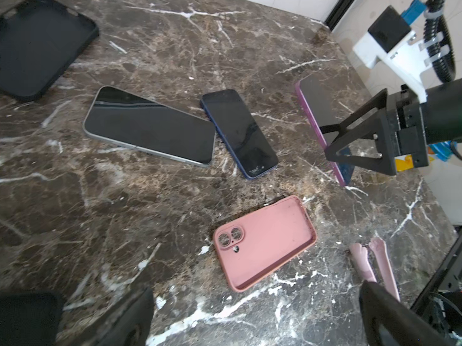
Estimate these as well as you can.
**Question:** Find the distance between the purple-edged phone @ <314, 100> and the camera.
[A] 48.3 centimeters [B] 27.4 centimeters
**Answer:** [B] 27.4 centimeters

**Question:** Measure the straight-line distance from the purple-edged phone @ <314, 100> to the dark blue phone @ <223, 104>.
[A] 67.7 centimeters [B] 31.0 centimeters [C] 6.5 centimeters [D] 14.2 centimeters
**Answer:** [D] 14.2 centimeters

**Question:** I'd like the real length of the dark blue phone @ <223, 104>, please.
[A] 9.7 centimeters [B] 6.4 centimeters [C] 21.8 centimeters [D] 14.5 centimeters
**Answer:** [D] 14.5 centimeters

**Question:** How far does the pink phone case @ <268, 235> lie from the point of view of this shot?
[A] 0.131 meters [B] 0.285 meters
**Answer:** [B] 0.285 meters

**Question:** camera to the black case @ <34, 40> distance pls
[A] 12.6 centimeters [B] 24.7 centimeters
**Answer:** [B] 24.7 centimeters

